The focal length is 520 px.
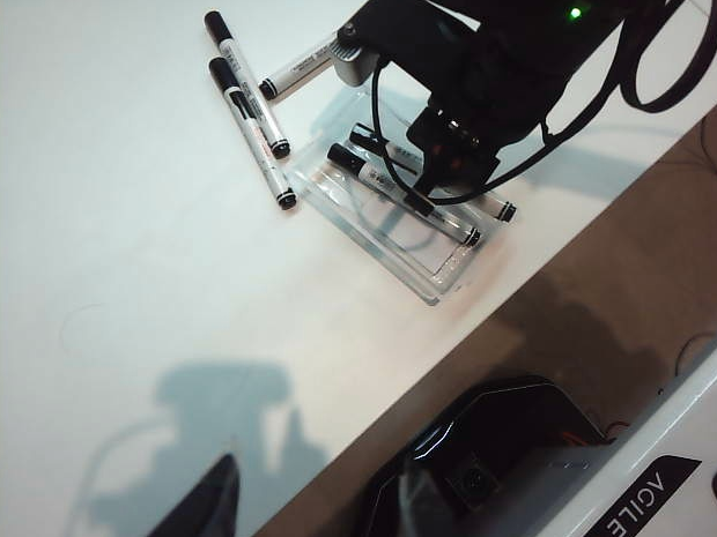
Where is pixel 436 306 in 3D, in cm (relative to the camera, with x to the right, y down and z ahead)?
(6.4, 3.1, 42.8)

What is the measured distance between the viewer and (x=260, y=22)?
48.1 centimetres

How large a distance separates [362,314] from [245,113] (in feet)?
0.643

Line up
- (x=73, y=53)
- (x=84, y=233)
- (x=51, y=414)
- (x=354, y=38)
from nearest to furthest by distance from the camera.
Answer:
(x=354, y=38) → (x=51, y=414) → (x=84, y=233) → (x=73, y=53)

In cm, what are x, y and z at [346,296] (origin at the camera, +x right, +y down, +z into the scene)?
(-1.0, 2.3, 42.5)

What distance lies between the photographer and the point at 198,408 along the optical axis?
1.304ft

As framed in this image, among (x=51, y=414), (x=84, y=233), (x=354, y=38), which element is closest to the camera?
(x=354, y=38)

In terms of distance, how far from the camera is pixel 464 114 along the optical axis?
0.304 m

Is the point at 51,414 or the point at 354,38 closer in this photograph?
the point at 354,38

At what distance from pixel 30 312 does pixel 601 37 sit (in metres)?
0.421

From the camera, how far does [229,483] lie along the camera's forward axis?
9.1 centimetres

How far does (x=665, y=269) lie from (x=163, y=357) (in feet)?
4.022

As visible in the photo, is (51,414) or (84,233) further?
(84,233)

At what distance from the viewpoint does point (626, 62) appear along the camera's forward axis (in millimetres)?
252

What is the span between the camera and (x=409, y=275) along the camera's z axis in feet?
1.412

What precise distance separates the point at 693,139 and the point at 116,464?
1.481m

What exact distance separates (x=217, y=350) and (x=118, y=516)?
0.132 m

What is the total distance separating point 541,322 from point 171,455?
98.1 centimetres

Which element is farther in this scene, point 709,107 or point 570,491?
point 709,107

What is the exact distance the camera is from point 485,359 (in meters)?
1.165

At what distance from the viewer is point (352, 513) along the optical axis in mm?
1068

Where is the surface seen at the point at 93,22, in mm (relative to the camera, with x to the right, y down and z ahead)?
(-234, -218, 470)

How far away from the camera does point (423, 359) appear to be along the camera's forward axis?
1.368ft
